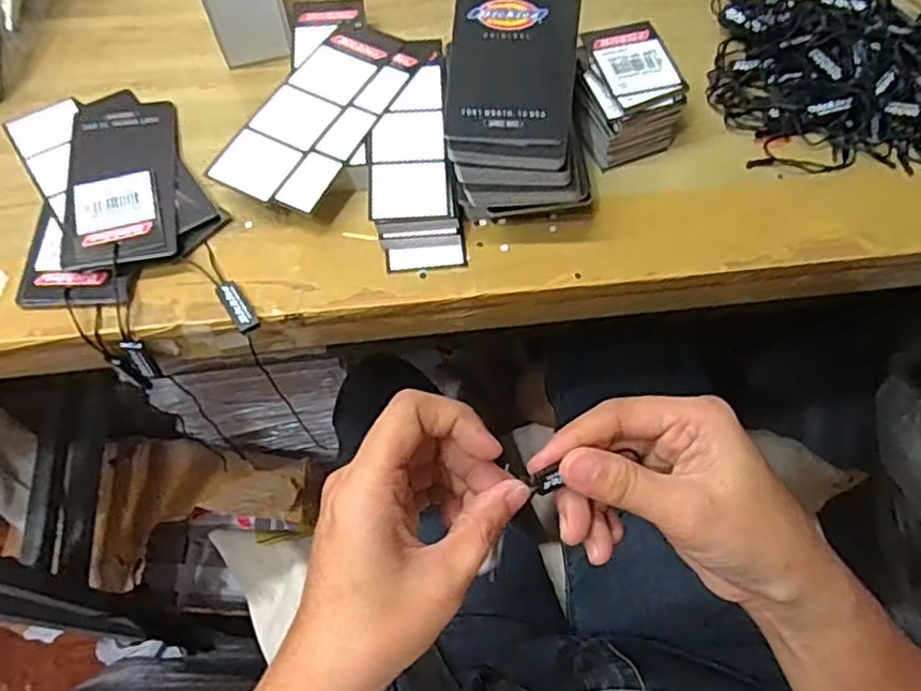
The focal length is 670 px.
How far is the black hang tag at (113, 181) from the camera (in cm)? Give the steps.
Endpoints: (122, 92), (120, 266)
Actual span ≈ 8.4 cm
Span in the image = √((122 − 120)² + (266 − 92)²) = 174 px
Depth = focal length × actual span / span in the image = 670 × 8.4 / 174 = 32.3 cm
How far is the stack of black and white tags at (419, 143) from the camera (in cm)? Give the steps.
Endpoints: (429, 42), (456, 267)
Actual span ≈ 11.2 cm
Span in the image = √((456 − 429)² + (267 − 42)²) = 227 px
Depth = focal length × actual span / span in the image = 670 × 11.2 / 227 = 33.1 cm
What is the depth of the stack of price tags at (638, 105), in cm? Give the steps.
Endpoints: (629, 24), (629, 164)
Actual span ≈ 7.1 cm
Span in the image = 164 − 24 = 140 px
Depth = focal length × actual span / span in the image = 670 × 7.1 / 140 = 34.0 cm
